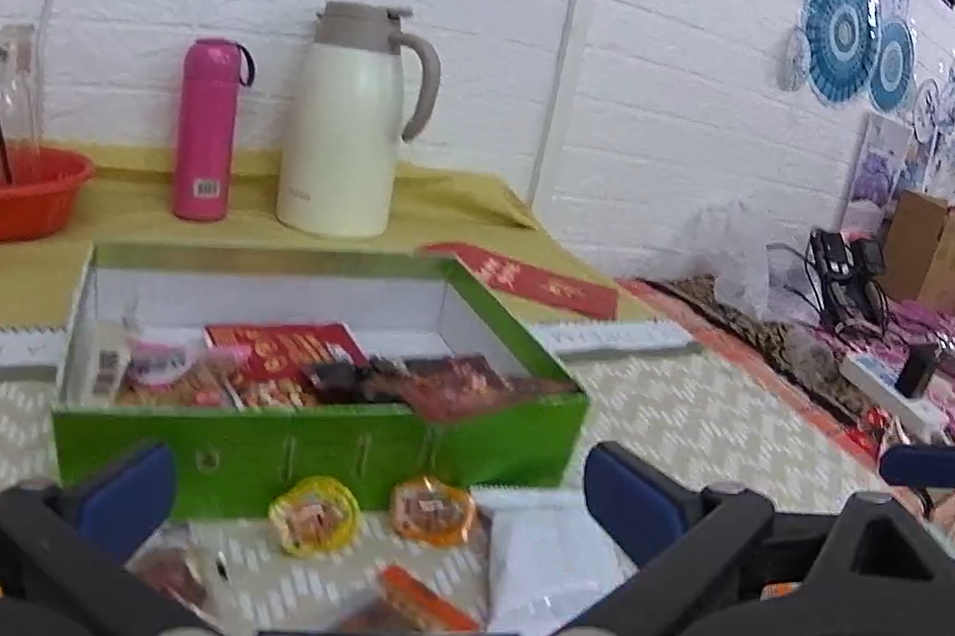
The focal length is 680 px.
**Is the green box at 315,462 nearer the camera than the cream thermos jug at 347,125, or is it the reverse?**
the green box

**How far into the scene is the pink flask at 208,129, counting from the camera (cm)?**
70.3 cm

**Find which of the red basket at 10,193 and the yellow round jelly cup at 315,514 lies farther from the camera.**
the red basket

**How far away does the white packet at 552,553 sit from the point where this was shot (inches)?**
12.0 in

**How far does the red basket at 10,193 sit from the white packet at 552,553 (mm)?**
533 mm

